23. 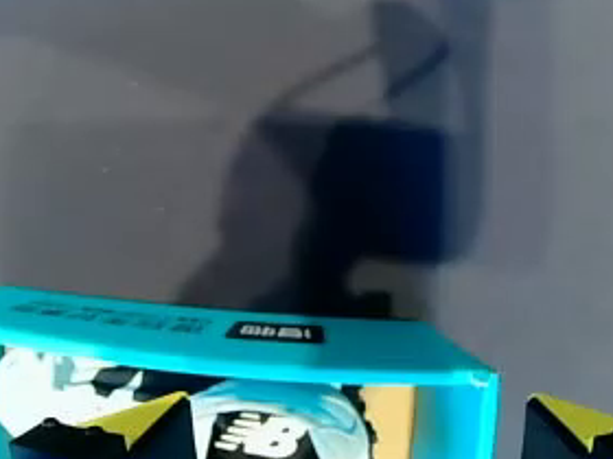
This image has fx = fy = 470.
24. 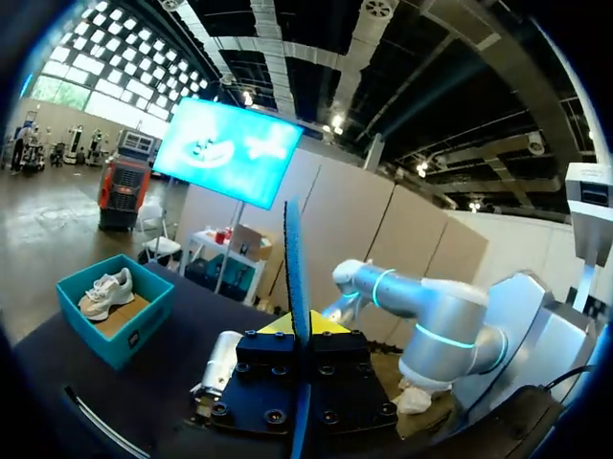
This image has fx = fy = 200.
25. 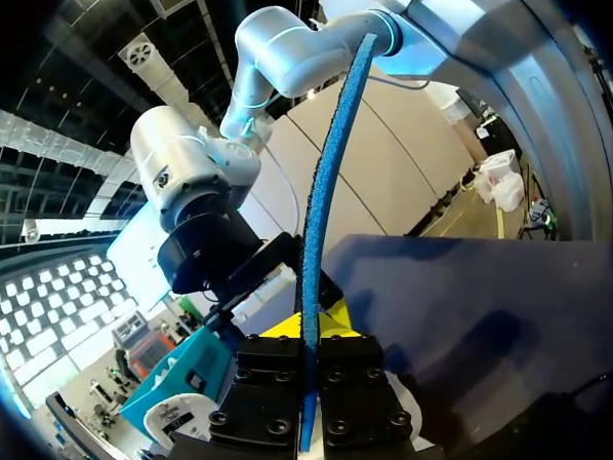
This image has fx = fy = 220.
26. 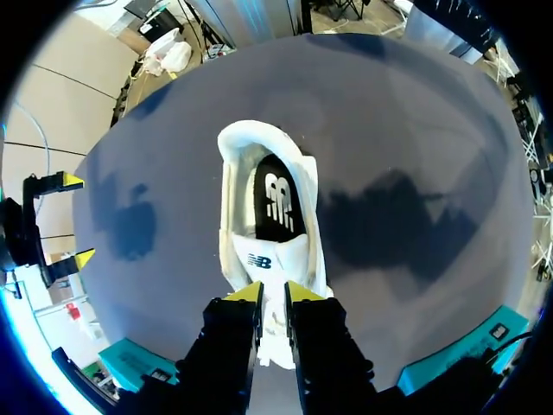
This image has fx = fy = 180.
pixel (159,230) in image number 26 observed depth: 27.0 cm
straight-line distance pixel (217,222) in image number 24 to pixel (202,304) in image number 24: 168.4 cm
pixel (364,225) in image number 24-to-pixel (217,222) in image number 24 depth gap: 30.0 cm
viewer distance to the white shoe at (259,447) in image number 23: 29.2 cm
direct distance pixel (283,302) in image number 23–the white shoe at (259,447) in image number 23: 10.9 cm
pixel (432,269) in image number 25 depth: 32.2 cm
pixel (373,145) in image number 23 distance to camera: 34.8 cm
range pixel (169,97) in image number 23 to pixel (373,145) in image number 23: 16.7 cm
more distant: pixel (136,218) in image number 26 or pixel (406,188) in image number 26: Pixel (136,218) in image number 26
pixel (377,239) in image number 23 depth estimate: 34.5 cm
